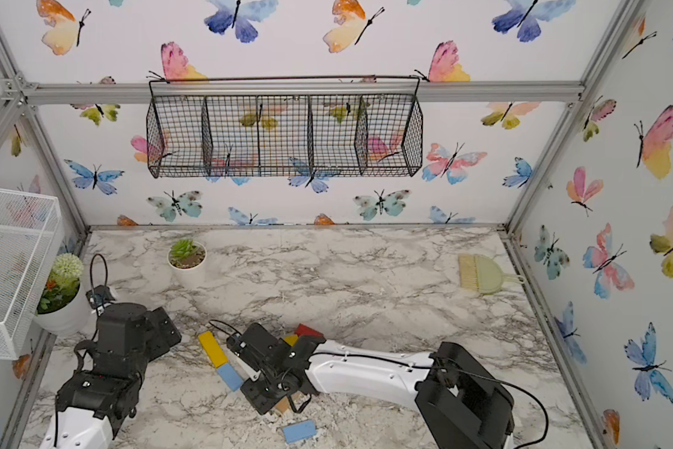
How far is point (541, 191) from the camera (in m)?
1.144
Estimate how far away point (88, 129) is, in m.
1.032
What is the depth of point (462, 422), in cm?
49.8
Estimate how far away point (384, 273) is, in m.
1.138
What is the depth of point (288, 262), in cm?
116.0
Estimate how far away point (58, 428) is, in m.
0.507
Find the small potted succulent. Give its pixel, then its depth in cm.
(186, 257), 105.6 cm
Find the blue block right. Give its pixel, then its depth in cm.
(303, 430), 88.0 cm
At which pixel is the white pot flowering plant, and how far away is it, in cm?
(63, 304), 95.9 cm
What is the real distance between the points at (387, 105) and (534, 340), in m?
0.613
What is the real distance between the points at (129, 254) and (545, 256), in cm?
106.1
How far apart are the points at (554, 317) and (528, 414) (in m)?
0.311
